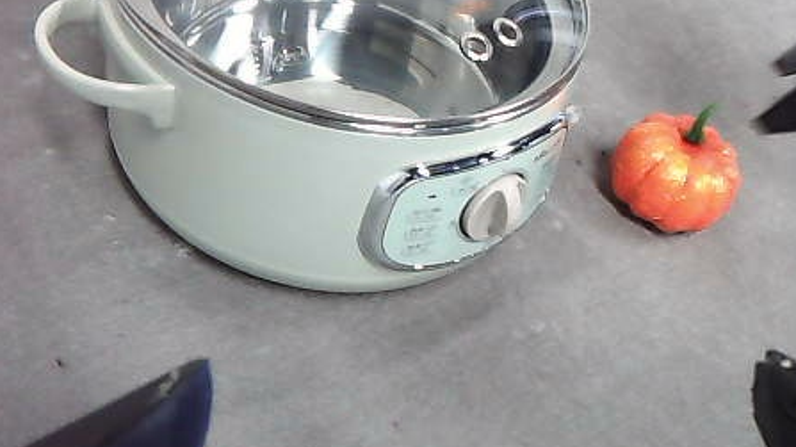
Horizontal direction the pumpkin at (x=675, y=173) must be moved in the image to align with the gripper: left.
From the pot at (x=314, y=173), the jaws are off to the right as seen in the photo.
